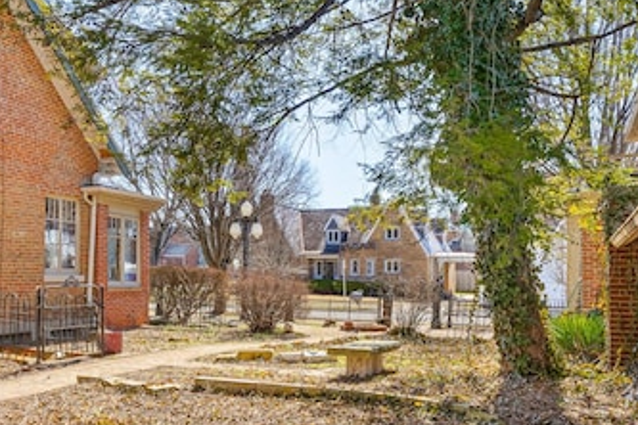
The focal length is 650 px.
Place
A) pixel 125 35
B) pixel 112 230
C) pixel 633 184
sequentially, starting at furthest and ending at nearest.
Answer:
pixel 112 230 → pixel 633 184 → pixel 125 35

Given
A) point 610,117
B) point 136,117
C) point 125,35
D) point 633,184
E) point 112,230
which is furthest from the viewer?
point 610,117

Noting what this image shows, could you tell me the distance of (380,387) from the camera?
7.76 meters

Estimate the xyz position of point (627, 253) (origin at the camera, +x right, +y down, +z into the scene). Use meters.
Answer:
(4.85, 0.70, 10.68)

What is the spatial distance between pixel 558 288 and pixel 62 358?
17.0 meters

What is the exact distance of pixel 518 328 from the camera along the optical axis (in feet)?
27.8

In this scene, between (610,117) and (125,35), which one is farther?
(610,117)

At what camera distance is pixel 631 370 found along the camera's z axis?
30.0 ft

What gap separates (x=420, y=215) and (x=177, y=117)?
11.5 ft

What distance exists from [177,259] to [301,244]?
11490 mm

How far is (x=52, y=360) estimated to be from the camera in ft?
33.0

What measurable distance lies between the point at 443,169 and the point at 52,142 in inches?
455

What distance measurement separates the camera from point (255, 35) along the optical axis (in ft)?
22.8

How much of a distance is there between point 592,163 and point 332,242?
3997cm

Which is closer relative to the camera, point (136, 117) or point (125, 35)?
point (125, 35)

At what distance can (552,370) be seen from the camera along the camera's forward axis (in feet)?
27.9

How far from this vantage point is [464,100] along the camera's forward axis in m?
5.96

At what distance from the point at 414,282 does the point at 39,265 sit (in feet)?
30.5

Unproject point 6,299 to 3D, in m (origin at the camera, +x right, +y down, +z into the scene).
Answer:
(-6.18, 1.71, 12.17)

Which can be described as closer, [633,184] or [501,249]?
[501,249]

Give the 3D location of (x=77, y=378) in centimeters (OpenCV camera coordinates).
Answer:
(-330, 226, 838)

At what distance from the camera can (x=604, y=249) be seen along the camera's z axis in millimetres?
11353

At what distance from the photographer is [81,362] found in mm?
10155
